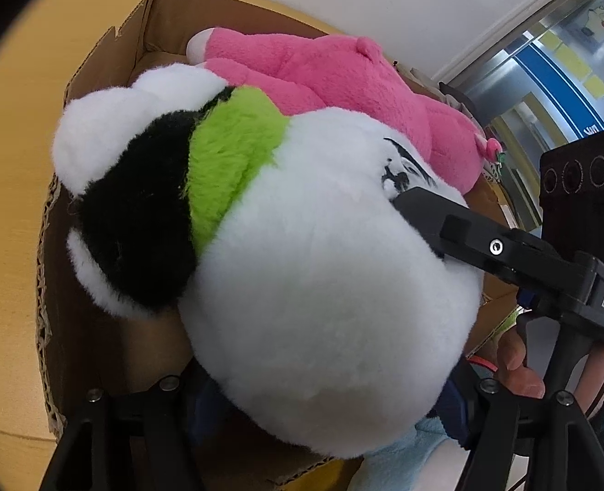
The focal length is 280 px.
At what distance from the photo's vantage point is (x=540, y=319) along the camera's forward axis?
11.3 cm

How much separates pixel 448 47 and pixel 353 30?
1.130ft

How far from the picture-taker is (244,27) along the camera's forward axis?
20.4 cm

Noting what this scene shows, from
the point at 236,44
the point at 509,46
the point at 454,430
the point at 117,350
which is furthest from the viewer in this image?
the point at 509,46

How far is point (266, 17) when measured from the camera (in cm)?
19.8

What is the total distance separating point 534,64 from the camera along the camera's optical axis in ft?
1.85

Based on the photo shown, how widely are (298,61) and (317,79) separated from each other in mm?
29

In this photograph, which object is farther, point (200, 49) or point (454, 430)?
point (200, 49)

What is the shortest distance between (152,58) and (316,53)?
156 millimetres

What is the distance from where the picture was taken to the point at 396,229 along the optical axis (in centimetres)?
7.9

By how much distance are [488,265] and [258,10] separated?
0.27m

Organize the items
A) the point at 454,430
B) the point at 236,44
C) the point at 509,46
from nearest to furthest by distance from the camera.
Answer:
the point at 454,430, the point at 236,44, the point at 509,46

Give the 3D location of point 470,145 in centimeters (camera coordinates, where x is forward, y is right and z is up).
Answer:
(27.6, 19.5, 11.9)

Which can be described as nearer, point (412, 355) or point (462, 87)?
point (412, 355)

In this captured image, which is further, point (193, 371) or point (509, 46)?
point (509, 46)

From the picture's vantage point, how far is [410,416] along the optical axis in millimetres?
72

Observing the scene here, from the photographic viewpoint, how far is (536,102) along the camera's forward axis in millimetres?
597

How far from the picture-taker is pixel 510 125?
2.304ft

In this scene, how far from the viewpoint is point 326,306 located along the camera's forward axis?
71 mm

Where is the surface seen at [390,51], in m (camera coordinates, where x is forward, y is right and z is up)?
(0.704, 0.262, 0.609)

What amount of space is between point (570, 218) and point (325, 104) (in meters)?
0.19

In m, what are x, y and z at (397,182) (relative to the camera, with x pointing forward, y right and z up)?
(0.097, 0.034, 0.023)

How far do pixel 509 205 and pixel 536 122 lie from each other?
0.31m
